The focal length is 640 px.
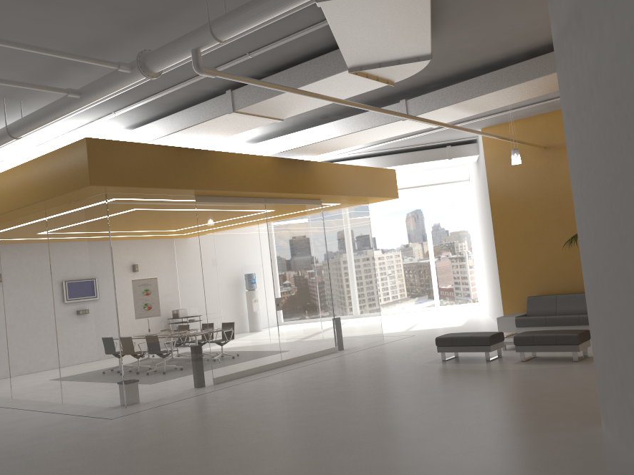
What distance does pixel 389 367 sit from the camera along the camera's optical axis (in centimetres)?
1070

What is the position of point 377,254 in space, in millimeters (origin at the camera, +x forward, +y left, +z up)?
(22419, -2156, -610)

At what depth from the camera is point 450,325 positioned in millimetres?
16344

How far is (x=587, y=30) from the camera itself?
485 centimetres

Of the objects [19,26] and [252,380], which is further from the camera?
[252,380]

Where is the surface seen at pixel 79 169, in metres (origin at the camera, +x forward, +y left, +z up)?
(9.24, 3.43, 0.98)

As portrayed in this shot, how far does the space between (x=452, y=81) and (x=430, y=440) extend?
6086 millimetres

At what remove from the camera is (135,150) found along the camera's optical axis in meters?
9.70

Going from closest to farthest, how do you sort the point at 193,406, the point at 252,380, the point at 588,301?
the point at 588,301
the point at 193,406
the point at 252,380

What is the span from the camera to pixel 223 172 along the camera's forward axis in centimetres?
1101

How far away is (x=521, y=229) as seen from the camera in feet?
44.3

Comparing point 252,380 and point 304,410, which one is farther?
point 252,380

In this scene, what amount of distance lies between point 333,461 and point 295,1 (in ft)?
13.2

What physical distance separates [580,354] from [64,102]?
8173 millimetres

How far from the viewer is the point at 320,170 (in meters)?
13.0

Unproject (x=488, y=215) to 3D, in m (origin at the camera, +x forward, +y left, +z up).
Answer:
(14.67, -3.97, 0.51)

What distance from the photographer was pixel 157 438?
7385 mm

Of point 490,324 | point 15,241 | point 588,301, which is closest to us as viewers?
point 588,301

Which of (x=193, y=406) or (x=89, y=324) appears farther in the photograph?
(x=89, y=324)

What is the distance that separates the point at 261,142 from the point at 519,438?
8.05 m

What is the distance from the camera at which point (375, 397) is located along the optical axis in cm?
835

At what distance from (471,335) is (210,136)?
5.37 m

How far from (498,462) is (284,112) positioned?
19.5 feet
